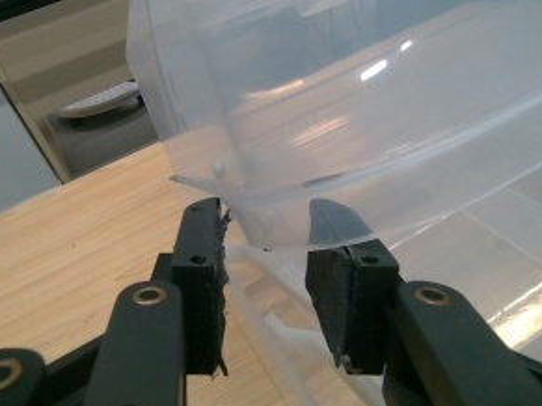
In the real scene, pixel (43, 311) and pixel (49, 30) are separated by 114 cm, point to point.
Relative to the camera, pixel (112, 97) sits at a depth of 179 cm.
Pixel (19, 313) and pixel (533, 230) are 41 cm apart.
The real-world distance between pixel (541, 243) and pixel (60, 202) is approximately 44 cm.
